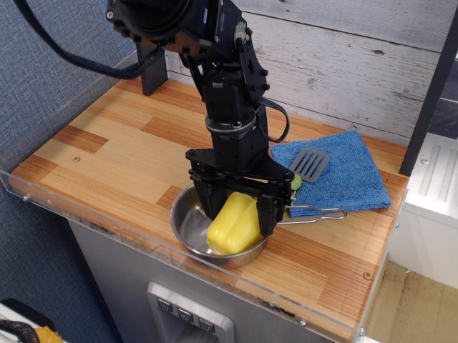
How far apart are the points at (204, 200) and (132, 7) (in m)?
0.21
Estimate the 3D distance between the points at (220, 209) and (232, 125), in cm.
11.4
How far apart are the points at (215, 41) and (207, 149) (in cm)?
13.9
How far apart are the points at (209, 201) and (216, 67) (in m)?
0.12
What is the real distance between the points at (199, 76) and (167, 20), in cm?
10.8
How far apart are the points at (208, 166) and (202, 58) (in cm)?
12.0
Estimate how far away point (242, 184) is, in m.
0.37
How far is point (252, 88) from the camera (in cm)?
31.7
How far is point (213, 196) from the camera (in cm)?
40.2
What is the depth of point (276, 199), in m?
0.35
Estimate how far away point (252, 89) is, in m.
0.32
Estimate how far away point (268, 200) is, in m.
0.35
